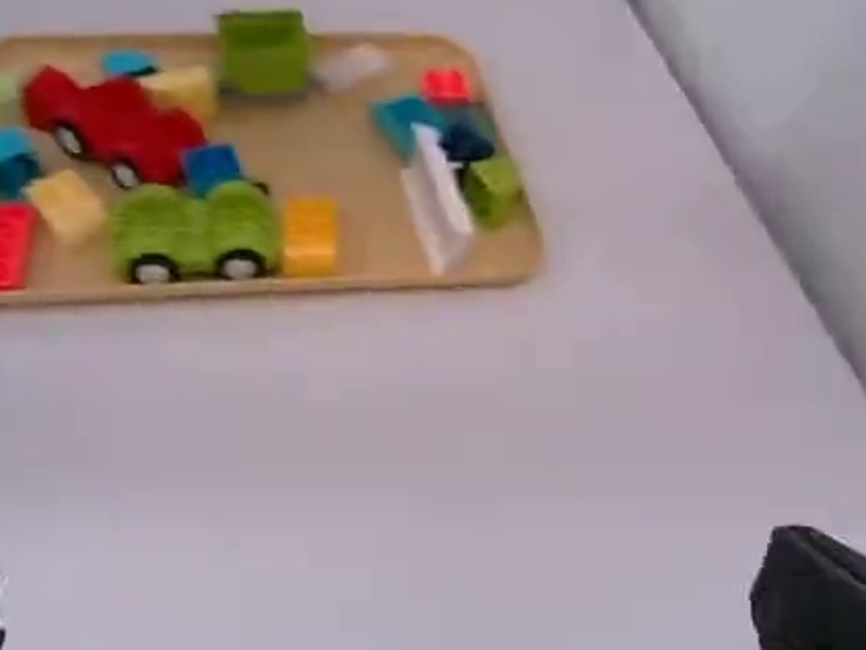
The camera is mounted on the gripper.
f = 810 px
To move the red car off the picture by the shortest route, should it be slid right or left?
(A) left
(B) right
A
A crop window is centered on the red car. To re-center it on the orange block located at (310, 238), which way should it slide, right or left?
(A) left
(B) right
B
